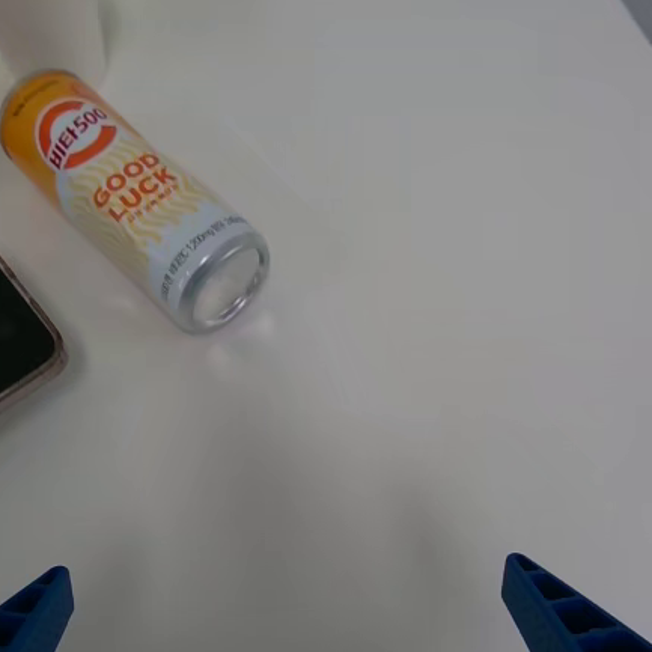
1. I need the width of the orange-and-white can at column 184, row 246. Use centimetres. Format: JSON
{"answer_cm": 5.0}
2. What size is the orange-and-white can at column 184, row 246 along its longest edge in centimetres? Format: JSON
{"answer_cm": 13.9}
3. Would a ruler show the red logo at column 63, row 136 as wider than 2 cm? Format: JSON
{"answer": true}
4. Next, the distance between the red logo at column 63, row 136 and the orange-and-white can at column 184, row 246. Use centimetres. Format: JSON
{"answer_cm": 7.8}
